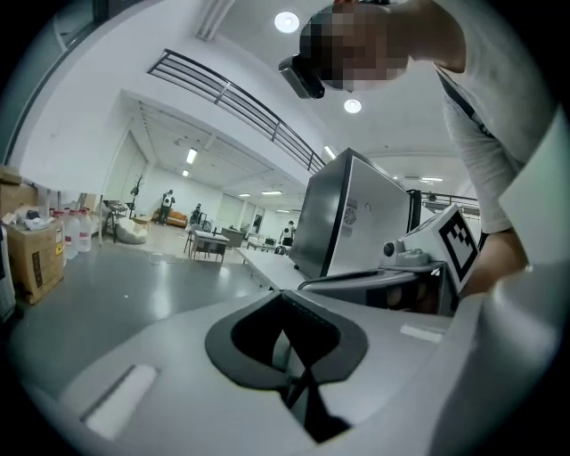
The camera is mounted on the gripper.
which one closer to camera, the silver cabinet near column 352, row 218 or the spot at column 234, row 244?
The silver cabinet near column 352, row 218
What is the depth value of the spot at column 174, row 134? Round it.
2.6 meters
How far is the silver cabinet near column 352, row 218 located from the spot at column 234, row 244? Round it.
5.3 meters
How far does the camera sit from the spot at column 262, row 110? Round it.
2.8 meters
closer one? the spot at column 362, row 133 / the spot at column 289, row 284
The spot at column 289, row 284
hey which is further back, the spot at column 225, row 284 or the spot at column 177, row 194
The spot at column 177, row 194
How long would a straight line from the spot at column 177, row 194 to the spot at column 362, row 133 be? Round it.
8.9 meters
